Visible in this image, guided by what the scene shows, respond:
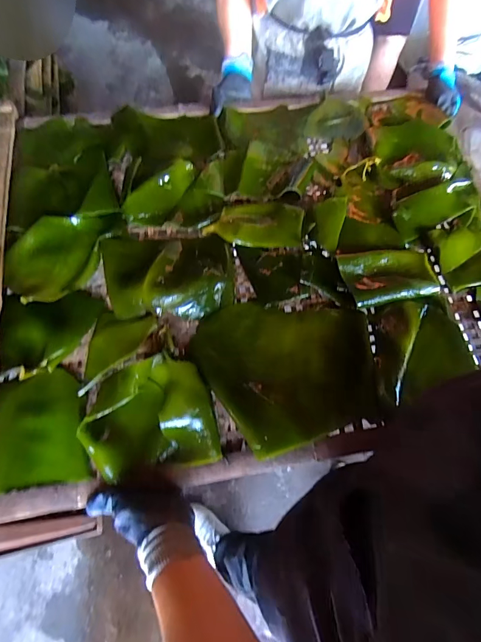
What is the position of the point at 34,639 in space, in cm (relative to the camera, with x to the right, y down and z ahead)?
(-58.8, 91.3, 114.6)

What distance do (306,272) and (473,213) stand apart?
0.373 m

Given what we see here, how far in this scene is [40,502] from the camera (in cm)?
53.6

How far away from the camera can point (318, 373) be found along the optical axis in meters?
0.586

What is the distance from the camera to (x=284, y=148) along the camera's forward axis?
30.81 inches

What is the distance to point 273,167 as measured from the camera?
75.0cm

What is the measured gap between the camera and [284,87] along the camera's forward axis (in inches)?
38.07

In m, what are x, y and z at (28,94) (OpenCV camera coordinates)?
(-0.625, -0.677, 1.096)

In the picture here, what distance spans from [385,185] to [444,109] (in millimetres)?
321

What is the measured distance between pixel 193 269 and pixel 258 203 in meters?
0.214

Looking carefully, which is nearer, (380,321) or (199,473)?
(199,473)

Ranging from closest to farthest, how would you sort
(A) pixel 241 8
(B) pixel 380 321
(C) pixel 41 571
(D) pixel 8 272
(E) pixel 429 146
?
(B) pixel 380 321, (D) pixel 8 272, (E) pixel 429 146, (A) pixel 241 8, (C) pixel 41 571

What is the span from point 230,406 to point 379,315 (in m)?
0.290

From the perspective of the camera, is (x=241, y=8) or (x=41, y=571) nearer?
(x=241, y=8)

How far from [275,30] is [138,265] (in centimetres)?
69.0

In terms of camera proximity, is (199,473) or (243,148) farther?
(243,148)

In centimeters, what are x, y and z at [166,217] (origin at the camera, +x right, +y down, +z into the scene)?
(-13.9, -20.0, 70.2)

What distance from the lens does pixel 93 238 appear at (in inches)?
26.32

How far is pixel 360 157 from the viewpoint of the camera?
767 millimetres

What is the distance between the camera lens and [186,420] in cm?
54.8

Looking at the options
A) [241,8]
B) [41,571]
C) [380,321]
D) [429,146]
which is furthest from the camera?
[41,571]

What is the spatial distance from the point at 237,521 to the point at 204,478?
2.757ft

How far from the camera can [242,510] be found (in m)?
1.265
